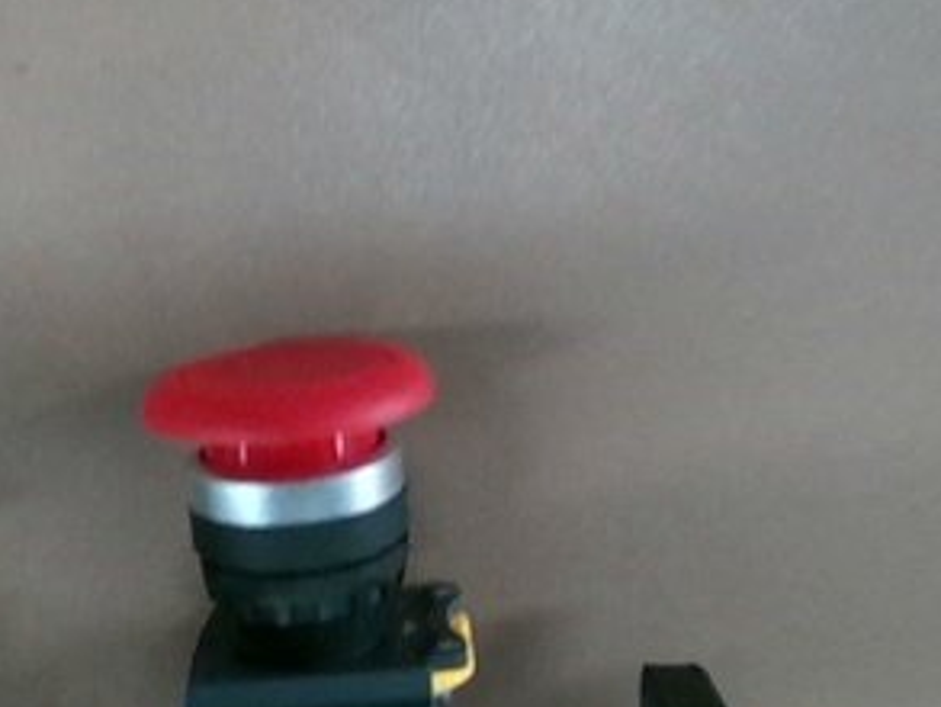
The actual length of the red cap at (297, 409) is close to 37 mm.
The distance between the lens and the red cap at (297, 409) is 162 mm.
